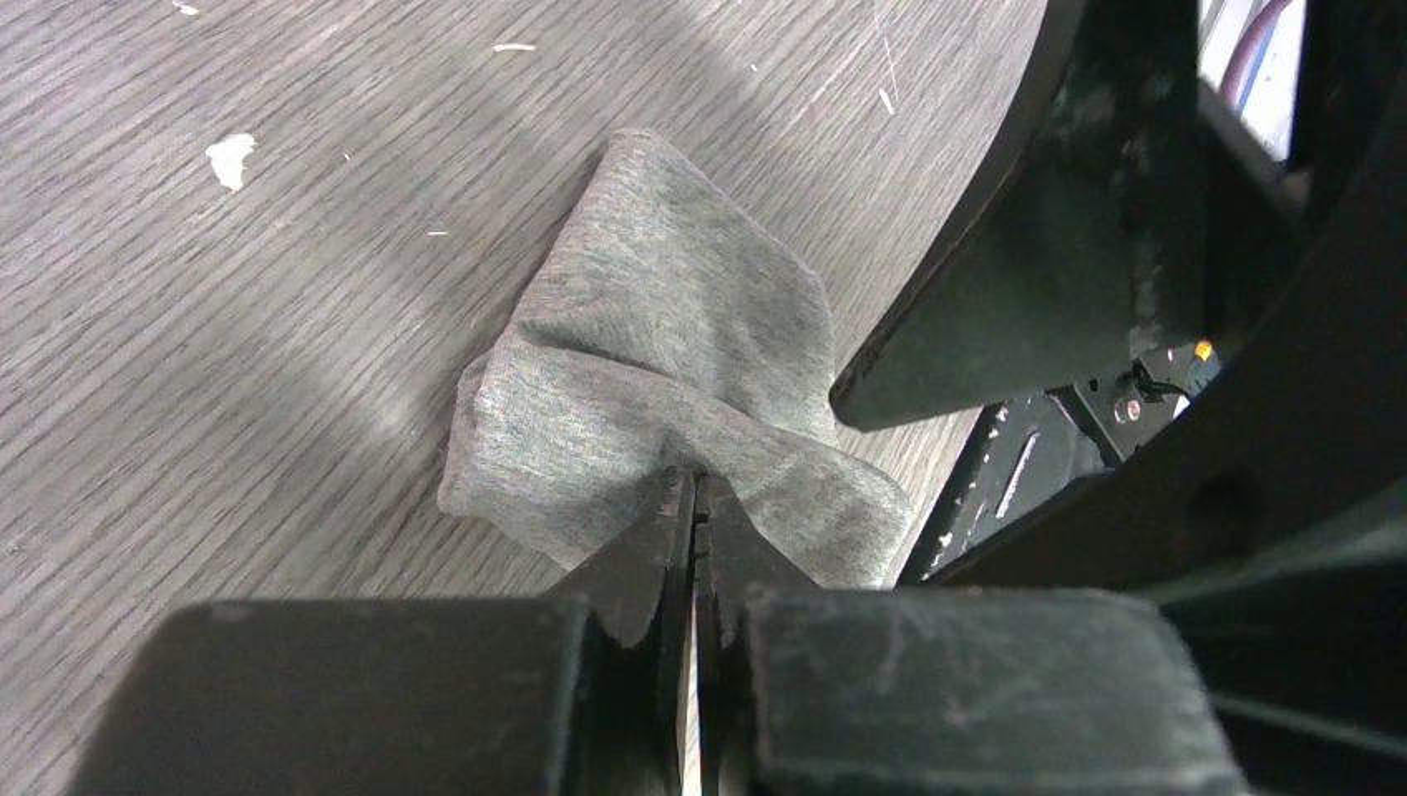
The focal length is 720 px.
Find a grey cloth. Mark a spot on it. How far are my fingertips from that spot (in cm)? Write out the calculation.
Where the fingertips would meet: pixel (691, 488), depth ≈ 14.9 cm
Grey cloth: pixel (657, 365), depth ≈ 16.0 cm
Forward = object depth − fingertip depth = 16.0 − 14.9 = 1.1 cm
Right of the fingertips ≈ -0.8 cm
Down from the fingertips ≈ -2.6 cm
Total distance = √(forward² + right² + down²) = √(1.1² + (-0.8)² + (-2.6)²) = 2.9 cm
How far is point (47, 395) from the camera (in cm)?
11.3
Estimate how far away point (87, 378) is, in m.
0.116
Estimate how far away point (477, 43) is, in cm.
15.7
